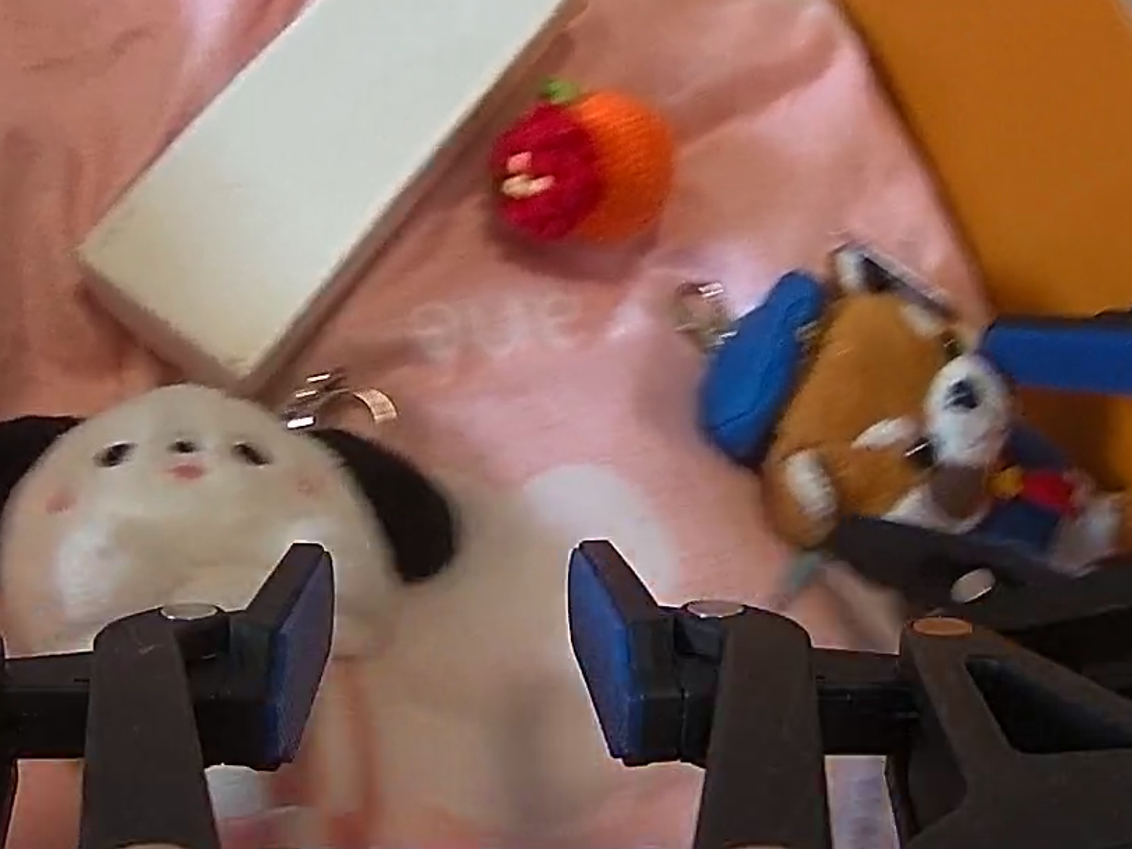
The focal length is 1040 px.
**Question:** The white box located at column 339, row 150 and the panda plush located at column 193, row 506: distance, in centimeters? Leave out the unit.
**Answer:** 11.1

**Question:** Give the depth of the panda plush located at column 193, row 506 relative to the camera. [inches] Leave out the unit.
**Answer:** 7.5

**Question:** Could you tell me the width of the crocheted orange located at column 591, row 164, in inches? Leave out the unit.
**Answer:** 2.0

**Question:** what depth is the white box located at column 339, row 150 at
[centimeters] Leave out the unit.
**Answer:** 26.5

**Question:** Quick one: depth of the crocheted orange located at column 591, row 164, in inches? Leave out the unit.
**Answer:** 10.6

